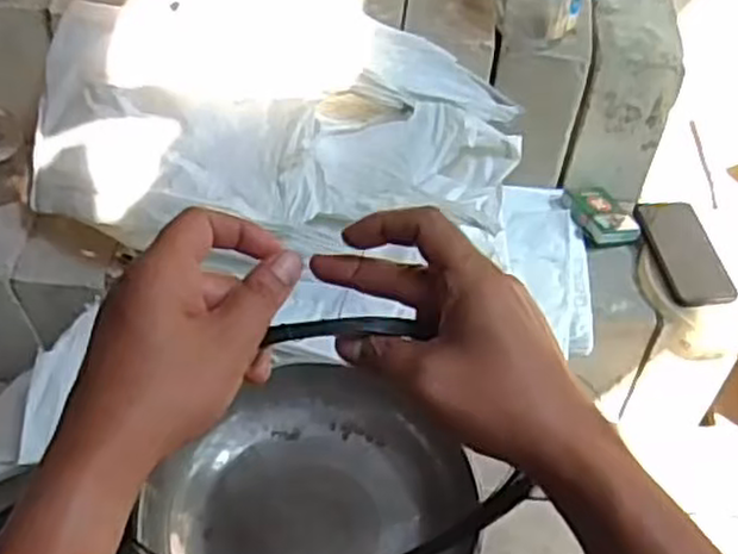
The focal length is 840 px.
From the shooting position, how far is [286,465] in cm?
67.5

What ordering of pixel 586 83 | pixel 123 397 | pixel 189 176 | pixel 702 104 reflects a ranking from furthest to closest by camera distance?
1. pixel 702 104
2. pixel 586 83
3. pixel 189 176
4. pixel 123 397

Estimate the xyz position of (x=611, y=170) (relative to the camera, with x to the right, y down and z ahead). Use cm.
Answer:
(30.1, -13.2, 103.3)

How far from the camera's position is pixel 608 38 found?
3.107 feet

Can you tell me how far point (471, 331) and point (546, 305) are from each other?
55.8 centimetres

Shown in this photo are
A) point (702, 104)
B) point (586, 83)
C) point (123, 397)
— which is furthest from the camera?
point (702, 104)

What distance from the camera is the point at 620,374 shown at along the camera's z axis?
3.218 feet

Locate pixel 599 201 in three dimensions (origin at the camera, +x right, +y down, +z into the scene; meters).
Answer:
(0.277, -0.090, 1.000)

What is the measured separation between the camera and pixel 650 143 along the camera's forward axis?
997mm

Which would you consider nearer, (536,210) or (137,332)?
(137,332)

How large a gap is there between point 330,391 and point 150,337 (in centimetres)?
33.9

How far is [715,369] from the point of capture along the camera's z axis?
99.6 centimetres

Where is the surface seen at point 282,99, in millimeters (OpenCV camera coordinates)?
(-88, -183, 886)

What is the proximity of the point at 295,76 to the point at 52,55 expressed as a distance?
0.844 ft

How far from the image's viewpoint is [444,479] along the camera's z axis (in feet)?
2.132

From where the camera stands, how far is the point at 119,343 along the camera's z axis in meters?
0.376

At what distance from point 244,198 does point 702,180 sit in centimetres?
61.3

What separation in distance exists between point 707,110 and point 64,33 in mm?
845

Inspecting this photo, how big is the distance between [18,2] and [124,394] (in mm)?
727

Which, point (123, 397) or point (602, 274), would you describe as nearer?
point (123, 397)

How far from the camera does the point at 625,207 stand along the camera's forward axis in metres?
1.054

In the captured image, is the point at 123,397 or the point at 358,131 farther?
the point at 358,131

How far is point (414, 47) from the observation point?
0.917 m
